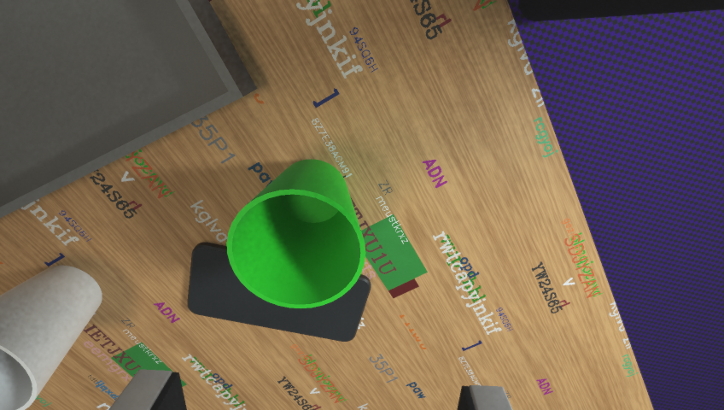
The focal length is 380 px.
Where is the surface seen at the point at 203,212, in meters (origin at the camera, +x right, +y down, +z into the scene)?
(-0.129, 0.006, 0.311)

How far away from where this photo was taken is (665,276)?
3.576ft

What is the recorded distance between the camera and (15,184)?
29.5cm

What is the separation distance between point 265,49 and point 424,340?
0.29m

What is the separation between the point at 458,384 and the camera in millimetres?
397

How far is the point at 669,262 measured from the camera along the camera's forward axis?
107.1 centimetres

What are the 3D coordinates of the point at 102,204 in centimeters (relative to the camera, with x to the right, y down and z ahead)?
(-20.9, 0.0, 30.7)

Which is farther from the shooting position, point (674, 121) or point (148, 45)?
point (674, 121)

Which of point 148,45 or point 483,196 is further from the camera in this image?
point 483,196

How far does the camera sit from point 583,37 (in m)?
0.83

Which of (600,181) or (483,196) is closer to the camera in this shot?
(483,196)

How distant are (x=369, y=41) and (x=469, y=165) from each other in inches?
4.68

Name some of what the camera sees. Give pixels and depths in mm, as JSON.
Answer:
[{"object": "phone", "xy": [245, 307], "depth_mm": 341}, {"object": "cup", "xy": [299, 238], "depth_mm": 292}]

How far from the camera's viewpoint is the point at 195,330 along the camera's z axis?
14.22 inches

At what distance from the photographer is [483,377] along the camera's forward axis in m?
0.39

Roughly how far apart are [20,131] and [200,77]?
14.2 centimetres

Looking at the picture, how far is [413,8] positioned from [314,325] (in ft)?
0.89

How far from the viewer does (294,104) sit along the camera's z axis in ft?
0.91
